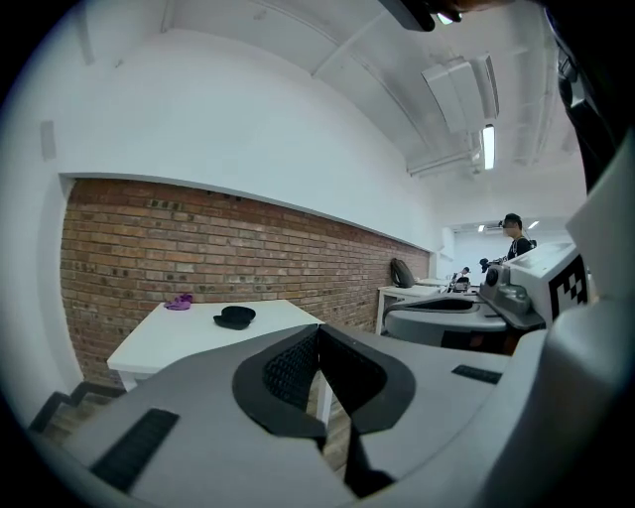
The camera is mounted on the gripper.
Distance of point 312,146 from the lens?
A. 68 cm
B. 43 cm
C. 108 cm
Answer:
C
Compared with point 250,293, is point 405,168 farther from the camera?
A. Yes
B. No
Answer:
A
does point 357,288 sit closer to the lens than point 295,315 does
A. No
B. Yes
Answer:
A
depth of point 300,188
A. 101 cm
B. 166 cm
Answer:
A
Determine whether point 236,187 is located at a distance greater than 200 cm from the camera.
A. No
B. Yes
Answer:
A
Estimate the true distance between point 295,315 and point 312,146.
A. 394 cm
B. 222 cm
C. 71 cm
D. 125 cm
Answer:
D
